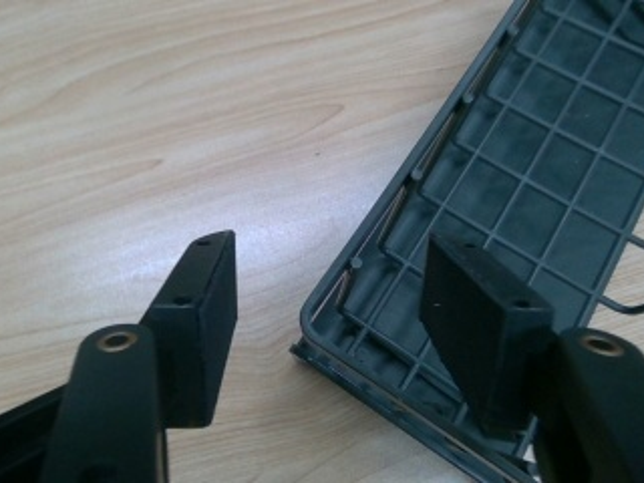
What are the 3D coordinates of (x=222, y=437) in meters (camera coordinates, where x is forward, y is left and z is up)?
(0.178, 0.042, -0.082)

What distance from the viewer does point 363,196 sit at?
216mm

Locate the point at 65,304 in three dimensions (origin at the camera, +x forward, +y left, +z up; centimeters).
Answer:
(19.2, 11.8, -2.9)

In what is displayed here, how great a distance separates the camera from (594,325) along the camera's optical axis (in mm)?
204

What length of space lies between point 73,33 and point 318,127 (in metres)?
0.156

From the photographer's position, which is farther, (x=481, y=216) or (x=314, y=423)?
(x=481, y=216)

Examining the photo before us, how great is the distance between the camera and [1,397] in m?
0.177

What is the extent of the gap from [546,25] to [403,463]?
0.795ft

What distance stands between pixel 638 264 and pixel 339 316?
0.144 meters

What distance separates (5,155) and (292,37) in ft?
0.551

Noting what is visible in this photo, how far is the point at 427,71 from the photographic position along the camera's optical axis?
243mm

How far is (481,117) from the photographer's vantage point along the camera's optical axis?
0.762 feet

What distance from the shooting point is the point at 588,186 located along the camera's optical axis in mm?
225

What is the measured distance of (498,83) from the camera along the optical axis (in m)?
0.239

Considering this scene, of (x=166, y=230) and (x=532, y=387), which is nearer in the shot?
(x=532, y=387)

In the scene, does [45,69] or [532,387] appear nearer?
[532,387]

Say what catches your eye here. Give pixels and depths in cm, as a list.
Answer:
- basket (506, 182): 22.3 cm

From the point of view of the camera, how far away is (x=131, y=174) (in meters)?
0.214
